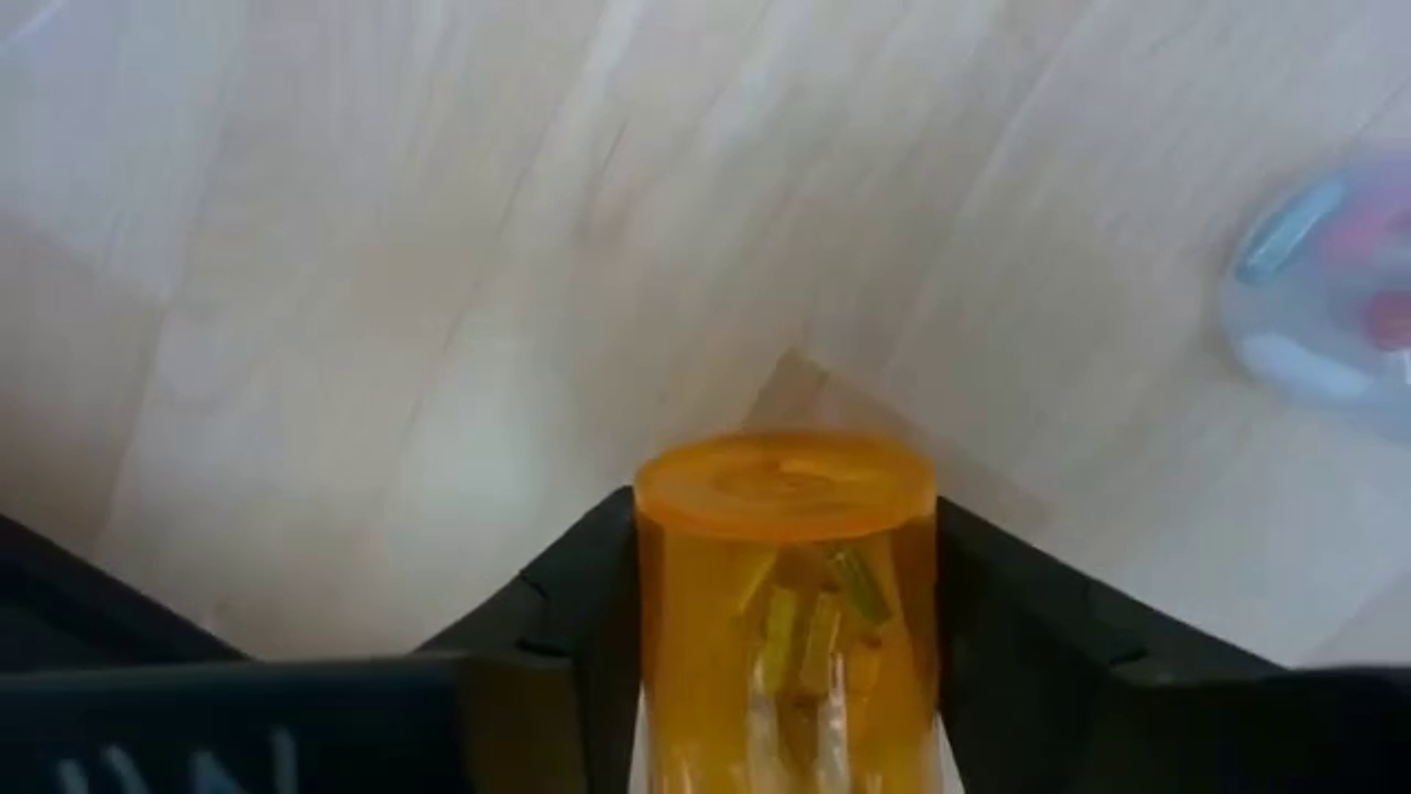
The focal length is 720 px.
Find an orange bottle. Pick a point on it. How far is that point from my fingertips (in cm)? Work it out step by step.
Where the fingertips would meet: at (778, 528), depth ≈ 11.0 cm
Orange bottle: at (785, 517), depth ≈ 8.4 cm
Ahead = object depth - fingertip depth = 8.4 - 11.0 = -2.6 cm
Right of the fingertips ≈ -0.1 cm
Down from the fingertips ≈ -0.6 cm
Total distance = √(ahead² + right² + down²) = √((-2.6)² + (-0.1)² + (-0.6)²) = 2.7 cm
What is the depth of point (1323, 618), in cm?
10.6
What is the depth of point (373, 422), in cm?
12.0
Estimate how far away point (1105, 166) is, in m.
0.094
